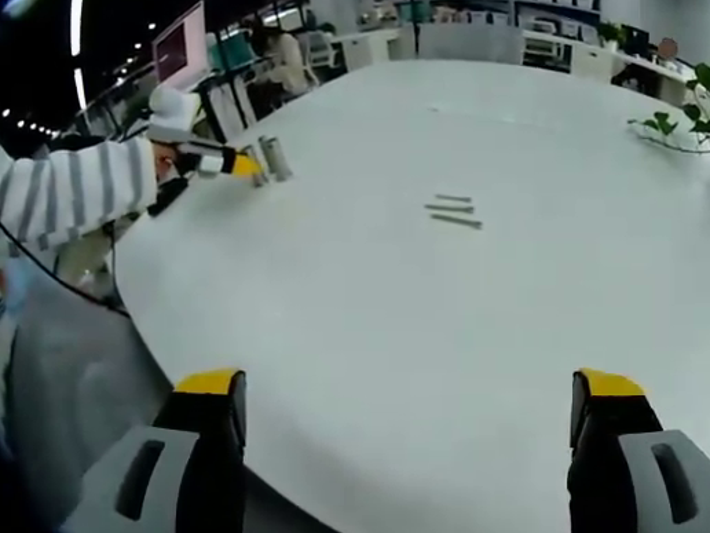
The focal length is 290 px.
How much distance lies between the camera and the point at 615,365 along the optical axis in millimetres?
140

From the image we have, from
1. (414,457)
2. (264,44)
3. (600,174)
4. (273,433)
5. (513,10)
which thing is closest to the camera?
(414,457)

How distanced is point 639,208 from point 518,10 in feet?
16.859

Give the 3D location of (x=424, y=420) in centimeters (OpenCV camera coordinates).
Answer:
(4.1, 10.1, 16.7)

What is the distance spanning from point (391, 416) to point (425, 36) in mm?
1273

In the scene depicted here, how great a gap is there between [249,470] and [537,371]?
0.709ft

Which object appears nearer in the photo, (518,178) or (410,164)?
(518,178)

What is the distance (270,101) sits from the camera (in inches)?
84.81

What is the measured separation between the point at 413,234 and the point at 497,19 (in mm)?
5299

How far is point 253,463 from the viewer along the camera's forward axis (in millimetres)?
168

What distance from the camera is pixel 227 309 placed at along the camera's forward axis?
0.897ft

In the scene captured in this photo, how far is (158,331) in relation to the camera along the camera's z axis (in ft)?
0.904

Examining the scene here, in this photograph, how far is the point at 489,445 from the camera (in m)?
0.143

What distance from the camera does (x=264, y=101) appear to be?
213.1 cm

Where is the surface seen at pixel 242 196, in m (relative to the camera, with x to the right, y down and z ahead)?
(-0.177, -0.105, 0.420)

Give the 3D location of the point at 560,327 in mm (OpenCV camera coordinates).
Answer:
(152, 49, 176)

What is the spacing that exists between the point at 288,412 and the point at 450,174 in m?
0.311

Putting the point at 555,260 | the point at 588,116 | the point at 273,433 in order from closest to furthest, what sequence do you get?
the point at 273,433 → the point at 555,260 → the point at 588,116

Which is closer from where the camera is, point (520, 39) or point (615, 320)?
point (615, 320)

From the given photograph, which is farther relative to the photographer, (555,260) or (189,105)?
(189,105)

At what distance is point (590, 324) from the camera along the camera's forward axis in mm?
168

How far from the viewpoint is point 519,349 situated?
178 millimetres

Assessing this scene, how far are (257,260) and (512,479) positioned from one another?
0.304 meters
